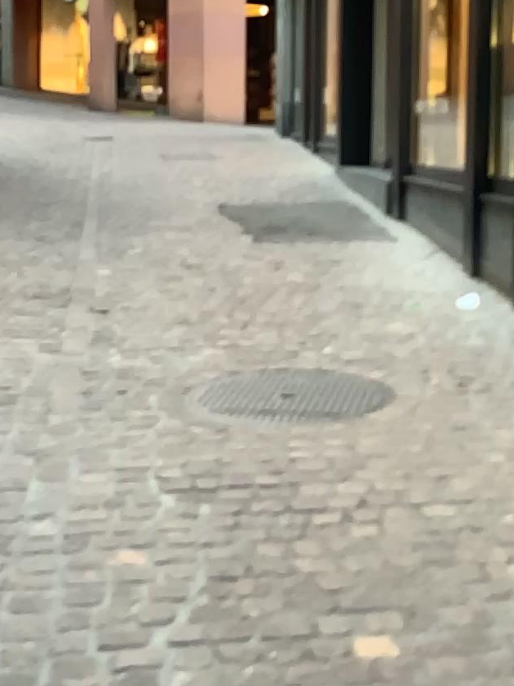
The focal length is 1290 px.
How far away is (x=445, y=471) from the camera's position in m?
3.78

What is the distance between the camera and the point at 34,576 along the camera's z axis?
308 centimetres

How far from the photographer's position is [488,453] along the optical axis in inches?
154

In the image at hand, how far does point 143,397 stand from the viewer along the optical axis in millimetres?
4513

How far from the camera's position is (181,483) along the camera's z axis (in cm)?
370

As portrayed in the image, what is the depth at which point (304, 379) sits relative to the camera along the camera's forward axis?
4.71 m
